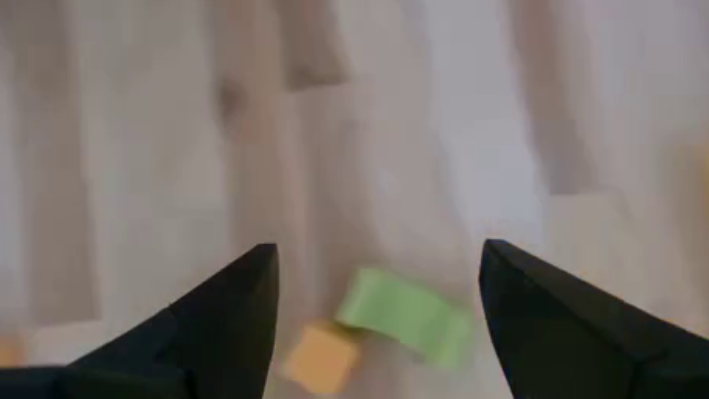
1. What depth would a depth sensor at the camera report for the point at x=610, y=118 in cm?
About 27.8 cm.
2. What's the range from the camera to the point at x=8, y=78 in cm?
About 30.9 cm.
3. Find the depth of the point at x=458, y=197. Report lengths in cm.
About 28.3 cm.
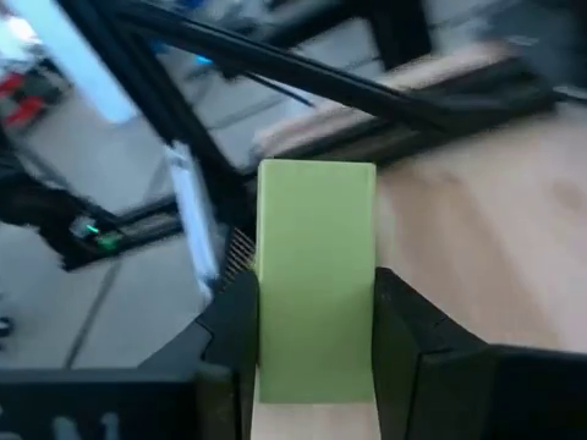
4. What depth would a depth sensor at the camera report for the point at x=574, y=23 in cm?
About 34.2 cm.
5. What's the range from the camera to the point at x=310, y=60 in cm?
About 33.2 cm.
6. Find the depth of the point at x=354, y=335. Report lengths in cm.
About 8.5 cm.
